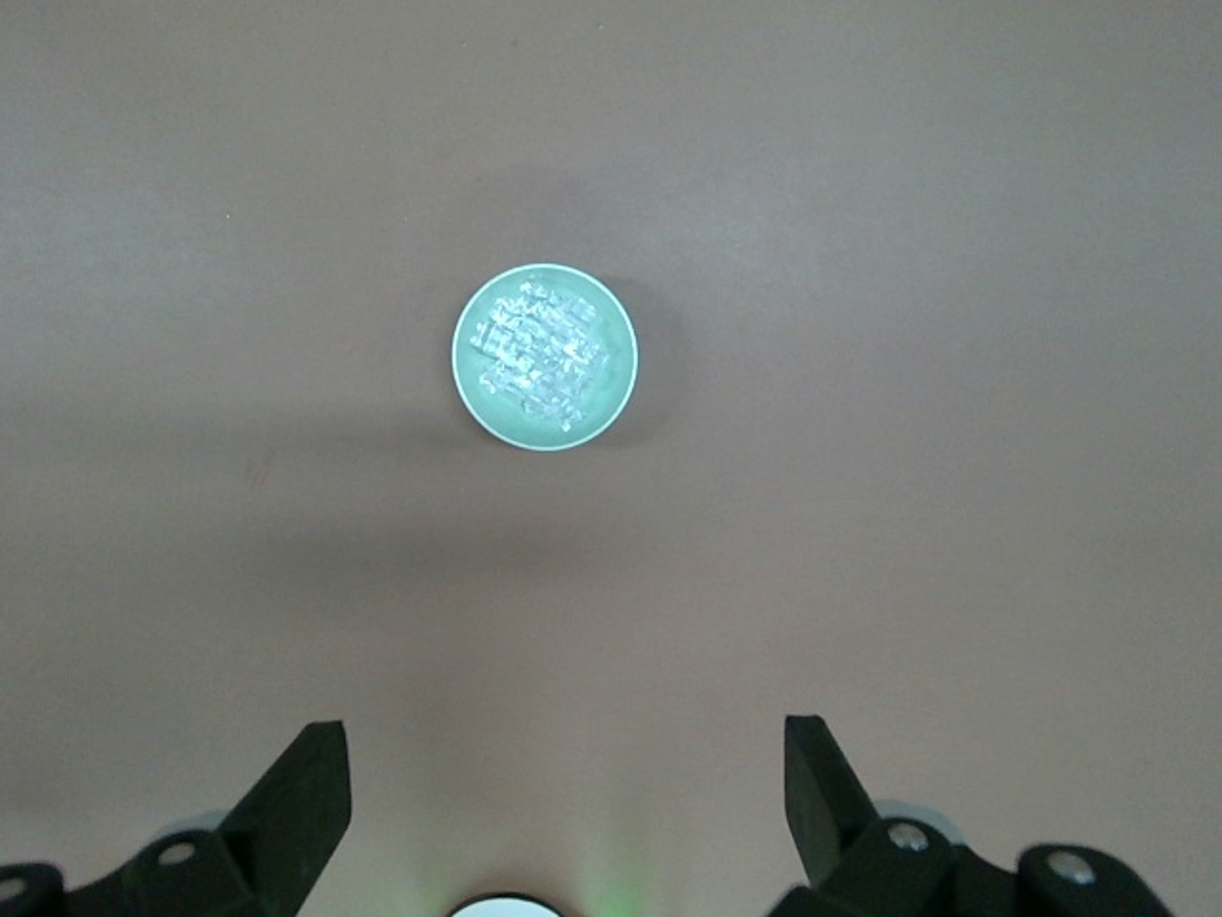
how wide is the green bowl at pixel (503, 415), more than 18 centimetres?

No

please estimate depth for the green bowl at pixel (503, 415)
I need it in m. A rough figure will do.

Approx. 0.56 metres

